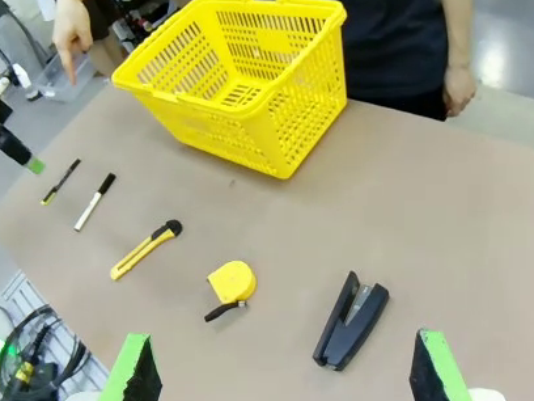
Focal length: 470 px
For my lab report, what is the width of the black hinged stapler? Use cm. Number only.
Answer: 5.1
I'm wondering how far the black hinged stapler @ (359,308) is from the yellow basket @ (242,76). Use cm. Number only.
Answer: 56.5
